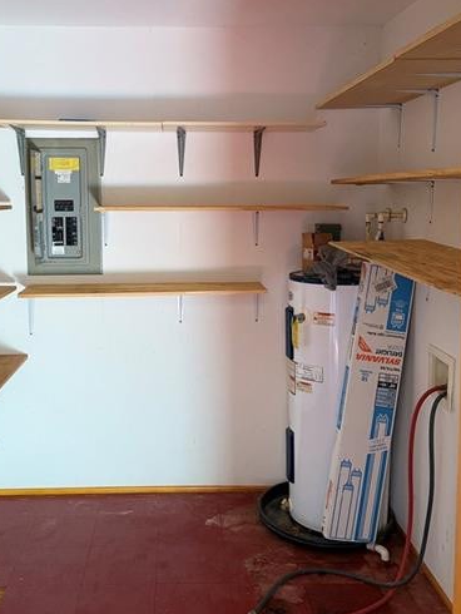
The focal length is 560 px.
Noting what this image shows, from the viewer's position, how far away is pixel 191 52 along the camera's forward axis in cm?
288

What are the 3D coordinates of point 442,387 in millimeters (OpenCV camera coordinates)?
(870, 324, 2444)

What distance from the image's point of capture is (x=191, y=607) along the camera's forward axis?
2.45 m

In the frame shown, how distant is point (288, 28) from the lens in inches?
115

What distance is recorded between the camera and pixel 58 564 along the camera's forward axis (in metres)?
2.67

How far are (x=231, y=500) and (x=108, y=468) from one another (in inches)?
28.0

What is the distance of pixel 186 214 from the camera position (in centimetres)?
302

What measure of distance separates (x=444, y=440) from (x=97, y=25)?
2.60 metres

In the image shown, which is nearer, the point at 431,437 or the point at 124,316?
the point at 431,437

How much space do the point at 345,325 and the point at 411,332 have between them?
1.04ft

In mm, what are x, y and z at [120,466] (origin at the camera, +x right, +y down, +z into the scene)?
(-627, 896, 3240)

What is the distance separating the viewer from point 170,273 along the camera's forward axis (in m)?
3.09

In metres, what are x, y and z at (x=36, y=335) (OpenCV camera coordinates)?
(-1.08, 0.15, 3.07)

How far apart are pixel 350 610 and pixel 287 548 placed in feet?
1.46

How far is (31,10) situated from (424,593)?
3.20 meters

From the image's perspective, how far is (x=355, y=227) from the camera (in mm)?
3157

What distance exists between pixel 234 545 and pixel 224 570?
0.19 m

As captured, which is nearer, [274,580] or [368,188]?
[274,580]

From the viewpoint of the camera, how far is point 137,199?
9.78 feet

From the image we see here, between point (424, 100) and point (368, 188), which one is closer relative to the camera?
point (424, 100)

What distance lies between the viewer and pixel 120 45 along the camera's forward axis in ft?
9.32
